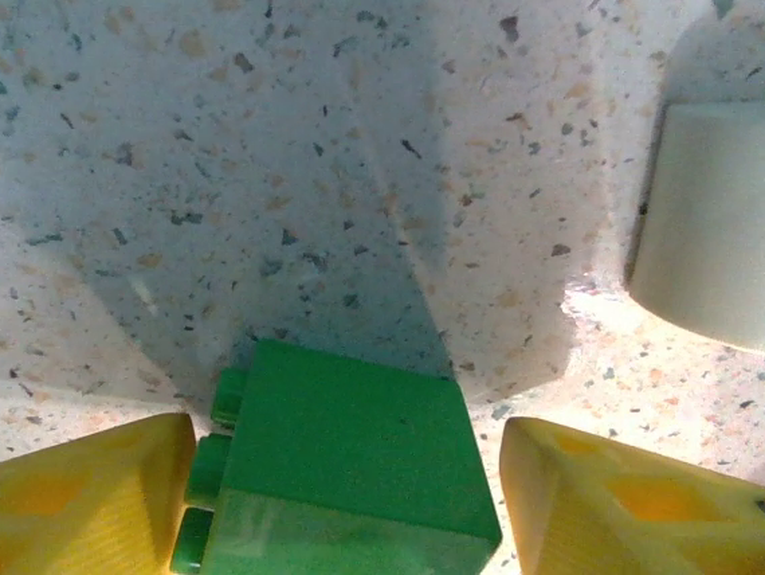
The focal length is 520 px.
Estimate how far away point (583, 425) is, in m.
0.101
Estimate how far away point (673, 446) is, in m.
0.104
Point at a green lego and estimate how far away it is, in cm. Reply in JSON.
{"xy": [349, 473], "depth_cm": 7.4}
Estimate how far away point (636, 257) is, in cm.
8.5
